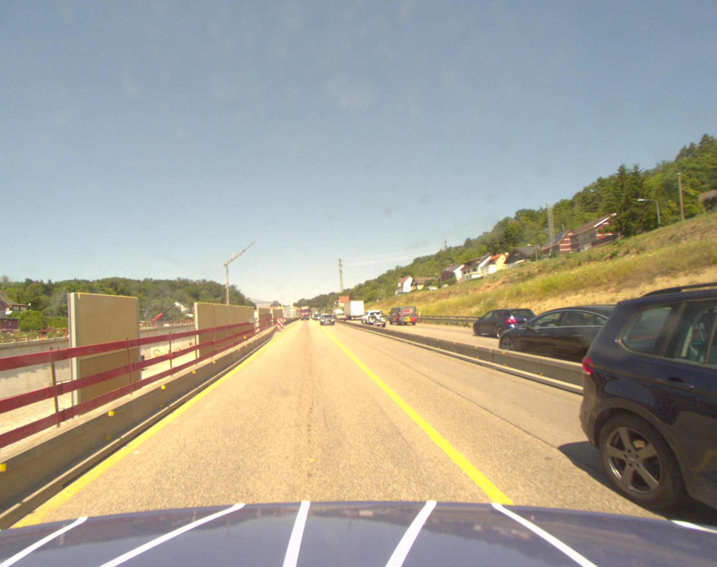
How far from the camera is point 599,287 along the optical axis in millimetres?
27552

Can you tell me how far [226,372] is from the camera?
949cm

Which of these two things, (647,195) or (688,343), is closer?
(688,343)

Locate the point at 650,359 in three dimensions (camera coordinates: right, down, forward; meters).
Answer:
(2.63, 0.73, 3.82)

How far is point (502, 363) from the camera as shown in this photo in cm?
929

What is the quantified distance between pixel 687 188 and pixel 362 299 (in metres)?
54.1

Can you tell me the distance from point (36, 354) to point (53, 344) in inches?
118

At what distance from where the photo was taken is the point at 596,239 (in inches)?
3429

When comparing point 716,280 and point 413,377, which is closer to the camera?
point 413,377

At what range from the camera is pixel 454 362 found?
38.5 feet

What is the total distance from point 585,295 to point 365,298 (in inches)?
1939

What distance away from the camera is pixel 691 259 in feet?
75.7

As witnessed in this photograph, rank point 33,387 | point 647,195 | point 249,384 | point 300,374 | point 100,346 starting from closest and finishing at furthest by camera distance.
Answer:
point 249,384 < point 300,374 < point 100,346 < point 33,387 < point 647,195

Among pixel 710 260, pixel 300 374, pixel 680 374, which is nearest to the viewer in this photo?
pixel 680 374

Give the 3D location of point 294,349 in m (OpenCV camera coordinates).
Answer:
(-3.06, 3.01, 16.45)

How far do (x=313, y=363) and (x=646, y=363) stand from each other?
9.32 metres

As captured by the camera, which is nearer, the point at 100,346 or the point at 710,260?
the point at 100,346

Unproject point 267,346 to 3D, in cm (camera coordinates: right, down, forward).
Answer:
(-481, 321, 1820)

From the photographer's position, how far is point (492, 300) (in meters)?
38.6

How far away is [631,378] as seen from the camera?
3.79m

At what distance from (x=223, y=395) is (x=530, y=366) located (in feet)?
18.9

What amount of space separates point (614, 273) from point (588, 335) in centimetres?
2783

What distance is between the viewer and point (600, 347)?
3690mm
